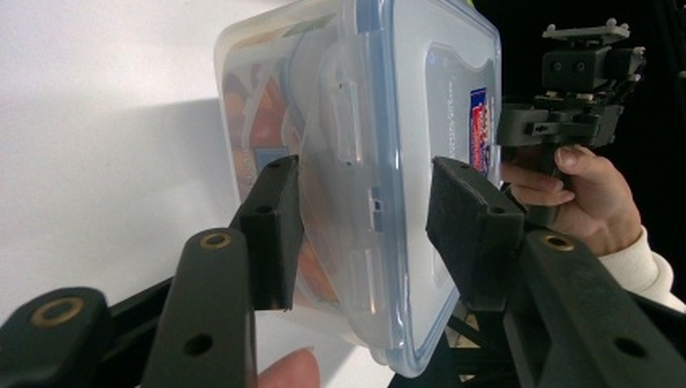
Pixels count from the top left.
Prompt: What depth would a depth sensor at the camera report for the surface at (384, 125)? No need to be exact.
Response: Approximately 95 mm

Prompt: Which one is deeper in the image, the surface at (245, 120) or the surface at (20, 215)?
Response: The surface at (245, 120)

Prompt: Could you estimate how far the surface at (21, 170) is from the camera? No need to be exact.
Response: Approximately 98 mm

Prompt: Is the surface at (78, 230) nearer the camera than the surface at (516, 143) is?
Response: Yes

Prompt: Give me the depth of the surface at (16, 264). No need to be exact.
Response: Approximately 93 mm

